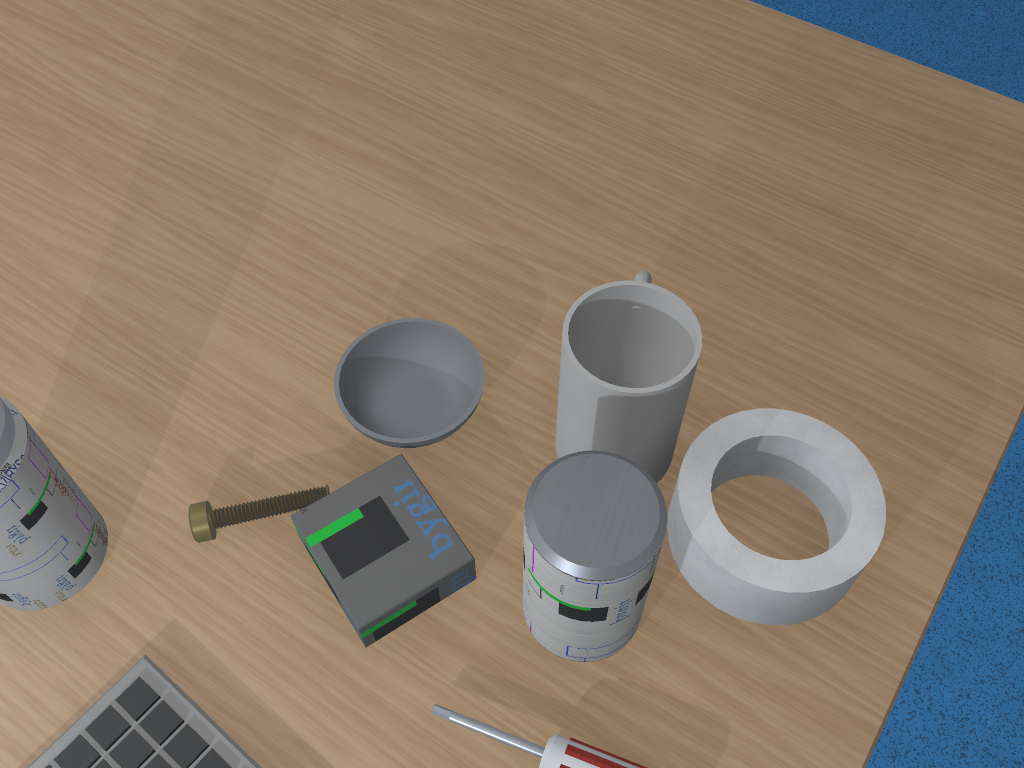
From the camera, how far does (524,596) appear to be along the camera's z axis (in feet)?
1.722

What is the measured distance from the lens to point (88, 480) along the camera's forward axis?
0.601 metres

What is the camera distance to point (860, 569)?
516 millimetres

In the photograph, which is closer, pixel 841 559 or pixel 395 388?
pixel 841 559

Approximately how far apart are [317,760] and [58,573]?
17.1 centimetres

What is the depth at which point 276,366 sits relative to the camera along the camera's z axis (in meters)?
0.647

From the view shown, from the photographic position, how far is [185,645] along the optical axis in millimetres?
545

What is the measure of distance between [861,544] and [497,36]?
0.524 metres

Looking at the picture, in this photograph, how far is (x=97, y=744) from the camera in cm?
50.2

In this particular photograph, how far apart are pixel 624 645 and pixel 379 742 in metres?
0.139

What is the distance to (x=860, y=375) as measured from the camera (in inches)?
25.25

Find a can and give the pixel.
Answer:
(590, 553)

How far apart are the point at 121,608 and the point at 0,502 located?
0.378 ft

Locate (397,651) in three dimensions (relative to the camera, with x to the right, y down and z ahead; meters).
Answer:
(-0.063, 0.146, 0.542)

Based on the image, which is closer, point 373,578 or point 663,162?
point 373,578

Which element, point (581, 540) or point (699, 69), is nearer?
point (581, 540)

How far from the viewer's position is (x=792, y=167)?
74.5cm

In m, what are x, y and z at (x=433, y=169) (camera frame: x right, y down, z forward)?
(-0.059, -0.161, 0.746)
